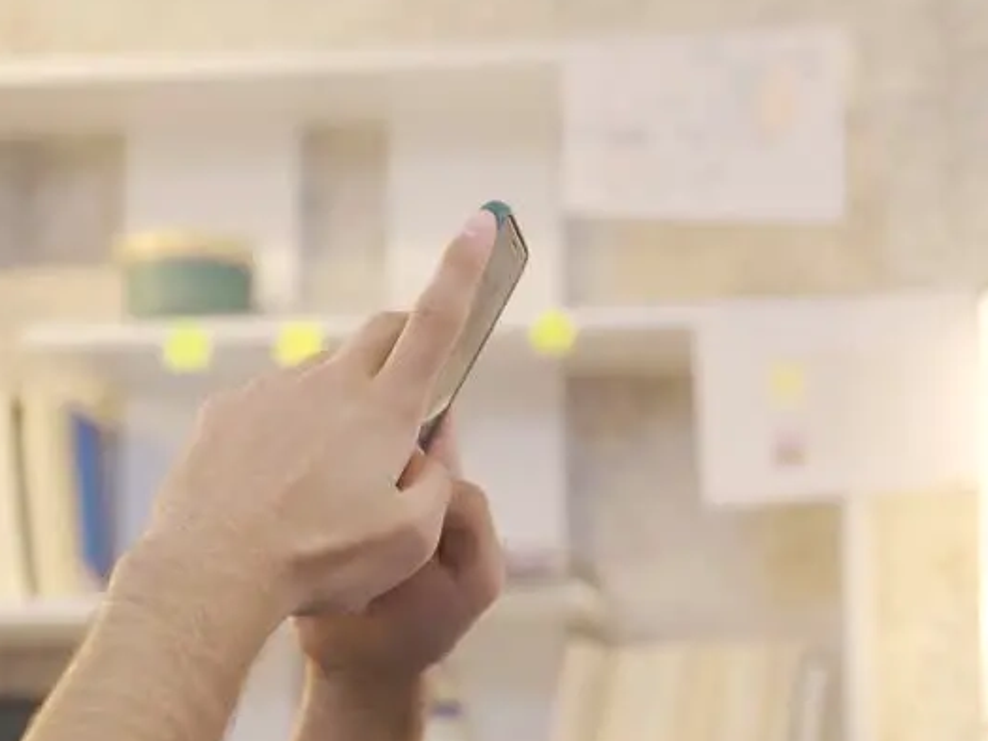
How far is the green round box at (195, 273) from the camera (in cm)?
285.5
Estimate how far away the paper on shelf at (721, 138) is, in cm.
287.1
